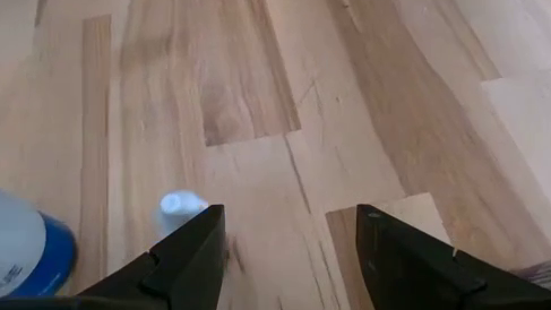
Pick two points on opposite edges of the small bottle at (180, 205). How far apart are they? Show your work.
Real span: about 1.9 cm
Endpoints: (157, 222), (195, 195)
Apparent span = sqrt((195 - 157)^2 + (222 - 195)^2) = 47 px
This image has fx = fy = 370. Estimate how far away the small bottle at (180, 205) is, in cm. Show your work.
Depth = focal length * real span / apparent span = 370 * 1.9 / 47 = 15.0 cm
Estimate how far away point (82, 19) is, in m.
0.21
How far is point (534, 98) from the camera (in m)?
0.17
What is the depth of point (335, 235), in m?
0.14
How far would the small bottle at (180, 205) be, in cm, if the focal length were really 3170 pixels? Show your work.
Depth = focal length * real span / apparent span = 3170 * 1.9 / 47 = 128.1 cm
